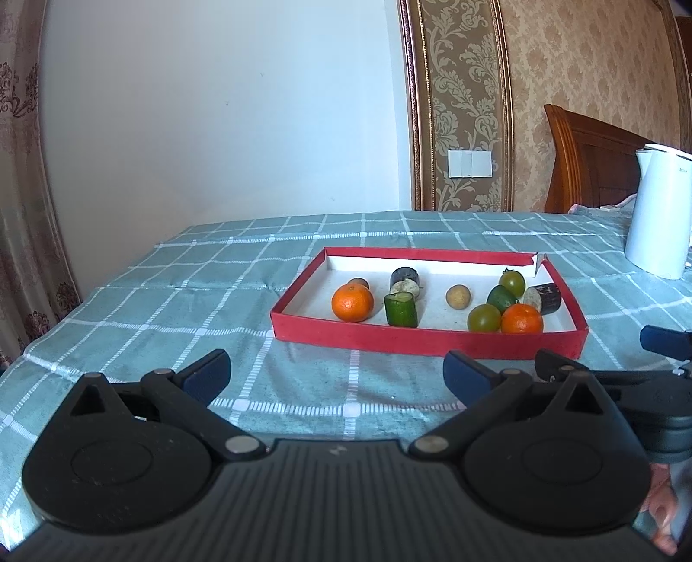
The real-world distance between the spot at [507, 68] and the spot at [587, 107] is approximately 583 mm.
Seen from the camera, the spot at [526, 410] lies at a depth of 76 mm.
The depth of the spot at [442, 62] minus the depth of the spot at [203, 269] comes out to 291 mm.
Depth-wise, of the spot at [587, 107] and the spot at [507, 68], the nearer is the spot at [507, 68].
